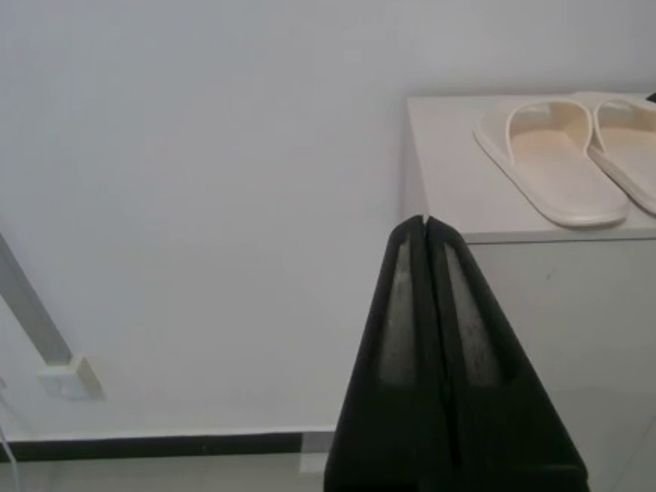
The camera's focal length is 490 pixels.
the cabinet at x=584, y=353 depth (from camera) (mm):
372
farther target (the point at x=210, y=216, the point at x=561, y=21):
point at x=210, y=216
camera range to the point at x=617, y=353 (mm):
372
